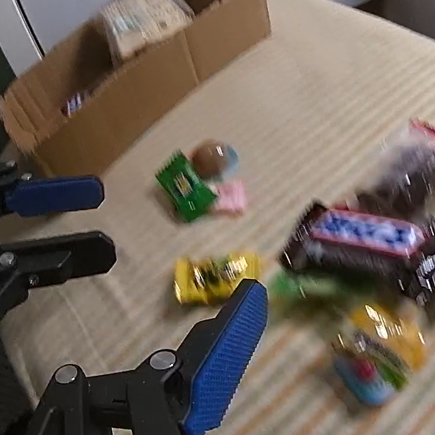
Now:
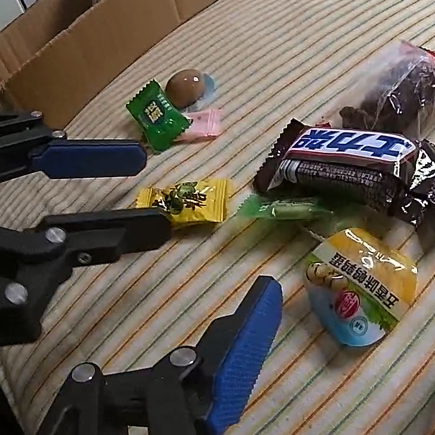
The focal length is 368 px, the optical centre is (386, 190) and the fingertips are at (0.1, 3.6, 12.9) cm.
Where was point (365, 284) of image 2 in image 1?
[379, 351]
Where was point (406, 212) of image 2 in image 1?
[414, 293]
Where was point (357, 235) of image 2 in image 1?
[373, 309]
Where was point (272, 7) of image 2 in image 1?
[287, 72]
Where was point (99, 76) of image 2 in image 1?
[123, 138]
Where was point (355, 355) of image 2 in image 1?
[374, 409]
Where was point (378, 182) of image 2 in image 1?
[391, 269]
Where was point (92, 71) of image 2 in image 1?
[116, 134]
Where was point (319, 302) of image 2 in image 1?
[342, 367]
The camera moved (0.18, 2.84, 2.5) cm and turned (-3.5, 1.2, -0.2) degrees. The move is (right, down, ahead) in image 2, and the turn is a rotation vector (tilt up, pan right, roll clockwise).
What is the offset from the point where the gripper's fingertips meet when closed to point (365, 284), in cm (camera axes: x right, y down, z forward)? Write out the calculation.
Match in image 1: (379, 351)
Lens distortion: too large to triangulate
Depth ≈ 12.7 cm
Right of the camera = (x - centre x) * depth / focal length = (365 - 386) * 12.7 / 368 = -0.7 cm
Down from the camera = (y - centre y) * depth / focal length = (284 - 190) * 12.7 / 368 = 3.2 cm
Offset = (right, down, depth) - fingertips = (-0.7, 3.2, 12.7) - (0.1, 3.6, 12.9) = (-0.8, -0.4, -0.2) cm
Would the fingertips close on that exact spot? yes
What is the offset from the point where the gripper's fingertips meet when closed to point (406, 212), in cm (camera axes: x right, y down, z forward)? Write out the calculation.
Match in image 1: (414, 293)
Lens distortion: small
Corrected for the turn = (414, 293) rotated by (3.5, -1.2, 0.2) degrees = (406, 269)
Parallax in y = 269 - 212 = 57 px
Pixels from centre = 269 - 190 = 79 px
Depth = (focal length * move down - pixels from centre * move ahead) / parallax = (368 * 2.84 - 79 * 2.5) / 57 = (1045.12 - 197.5) / 57 = 847.62 / 57 = 14.9 cm
Right of the camera = (x - centre x) * depth / focal length = (406 - 386) * 14.9 / 368 = 0.8 cm
Down from the camera = (y - centre y) * depth / focal length = (212 - 190) * 14.9 / 368 = 0.9 cm
Offset = (right, down, depth) - fingertips = (0.8, 0.9, 14.9) - (0.1, 3.6, 12.9) = (0.7, -2.7, 2.0) cm
Would the fingertips close on that exact spot? no
